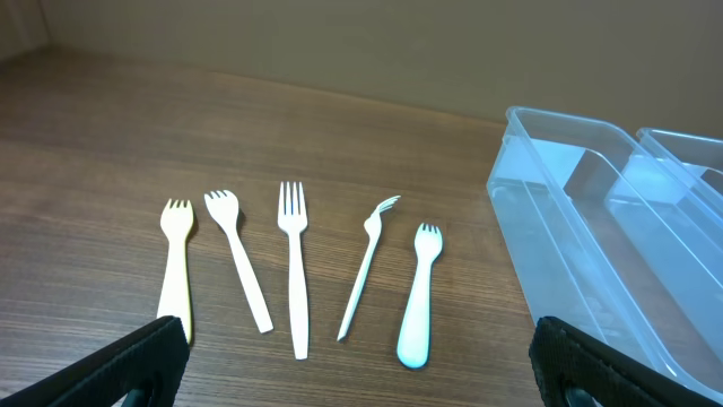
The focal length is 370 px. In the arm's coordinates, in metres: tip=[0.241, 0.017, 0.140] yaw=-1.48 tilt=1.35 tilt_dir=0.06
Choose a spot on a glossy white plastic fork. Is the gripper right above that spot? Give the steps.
Glossy white plastic fork: at (412, 345)
Where the gripper would land: below the picture
Offset right in the picture ≈ 0.060 m
Offset up in the picture ≈ 0.087 m
Picture right, in the arm's axes = (cos(yaw), sin(yaw)) = (cos(-1.48), sin(-1.48)) = (0.091, -0.996)
Picture up, in the arm's axes = (-sin(yaw), cos(yaw)) = (0.996, 0.091)
Move = offset right * picture right + offset up * picture up = 0.060 * (0.091, -0.996) + 0.087 * (0.996, 0.091) = (0.092, -0.052) m
Goal = tip + move = (0.241, 0.017) + (0.092, -0.052) = (0.333, -0.035) m
Length of the move = sqrt(0.092^2 + (-0.052)^2) = 0.106 m
Lined up (within 0.02 m)? 0.106 >= 0.02, so no
